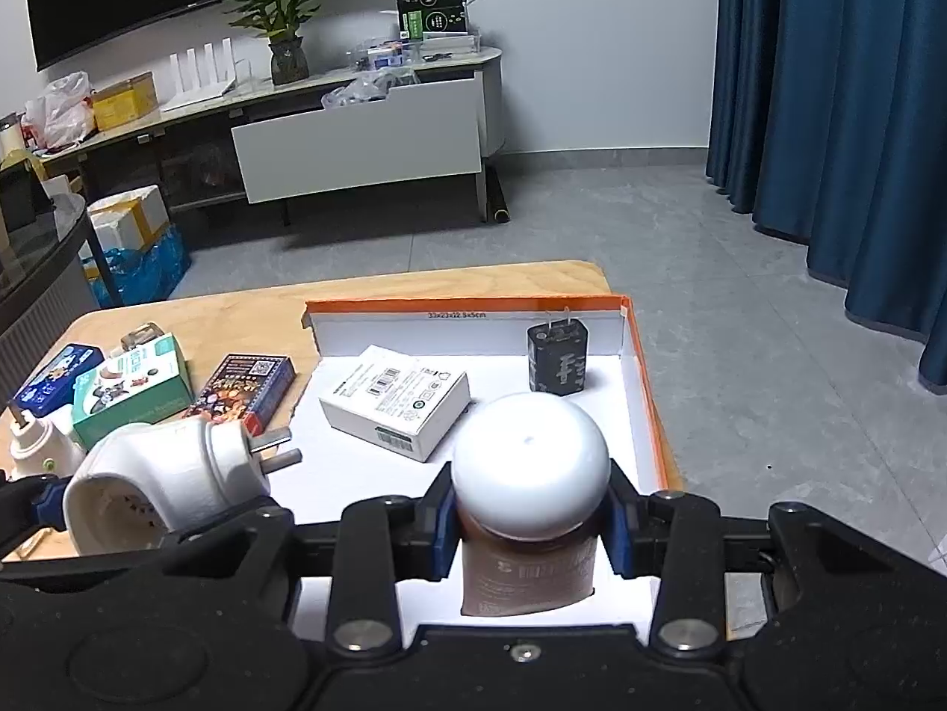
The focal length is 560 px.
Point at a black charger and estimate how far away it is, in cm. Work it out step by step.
Pixel: (559, 362)
Opposite edges: (528, 357), (586, 357)
Apparent size = 586 − 528 = 58 px
Real size ≈ 3.6 cm
Distance = focal length × real size ÷ apparent size = 560 × 3.6 ÷ 58 = 34.8 cm
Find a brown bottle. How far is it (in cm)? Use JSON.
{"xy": [526, 570], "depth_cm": 10.6}
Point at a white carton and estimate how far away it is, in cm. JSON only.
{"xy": [395, 400], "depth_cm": 31.9}
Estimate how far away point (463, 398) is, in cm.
33.9
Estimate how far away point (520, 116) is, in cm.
165.9
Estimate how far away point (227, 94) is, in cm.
130.9
